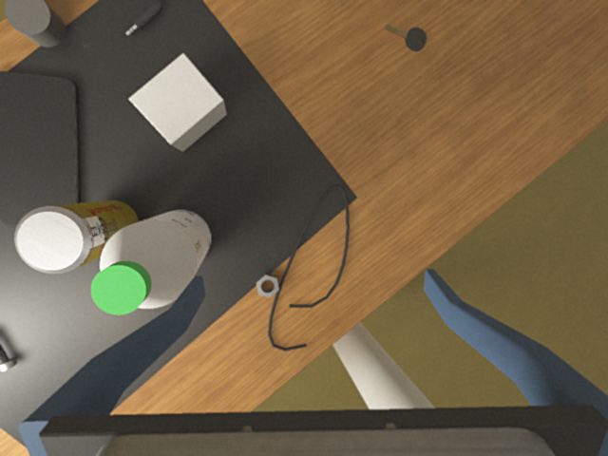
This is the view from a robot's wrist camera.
<question>What's the 3D distance the phone @ 37,143 to the nut @ 272,289? No need to be exact.</question>
<answer>Looks like 301mm.</answer>
<question>Less than 740mm between the lens and the cylinder @ 35,21?</question>
<answer>Yes</answer>
<question>Give the depth of the surface at 55,165 relative to the camera. No need to be exact.</question>
<answer>The camera is 365mm from the surface at 55,165.</answer>
<question>What distance separates the box @ 180,103 from the camera? No need to be exact.</question>
<answer>The depth is 324mm.</answer>
<question>Looking at this photo, would you say the bottle @ 154,260 is nearer to the camera than the phone @ 37,143?</question>
<answer>Yes</answer>
<question>What's the z-distance of the key @ 410,37 from the camera? No need to be exact.</question>
<answer>Around 423mm.</answer>
